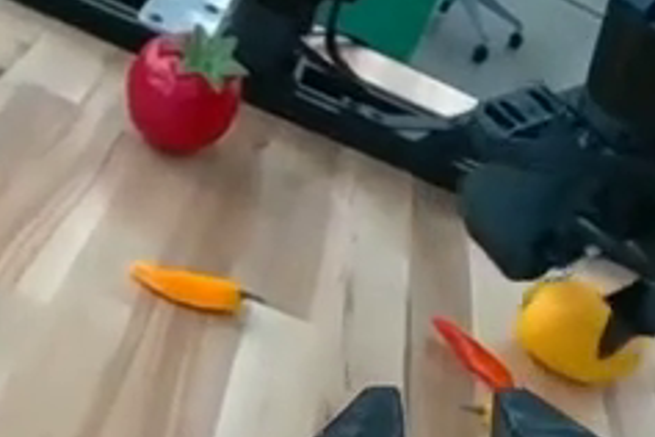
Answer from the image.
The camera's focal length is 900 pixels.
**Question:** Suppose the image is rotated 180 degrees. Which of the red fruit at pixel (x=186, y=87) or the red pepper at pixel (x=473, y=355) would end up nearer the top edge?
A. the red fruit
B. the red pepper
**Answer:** B

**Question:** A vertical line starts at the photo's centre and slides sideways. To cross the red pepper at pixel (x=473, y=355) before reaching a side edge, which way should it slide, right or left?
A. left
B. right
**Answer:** B

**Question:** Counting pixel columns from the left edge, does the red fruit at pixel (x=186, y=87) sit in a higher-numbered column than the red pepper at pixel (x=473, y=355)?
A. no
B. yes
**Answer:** A

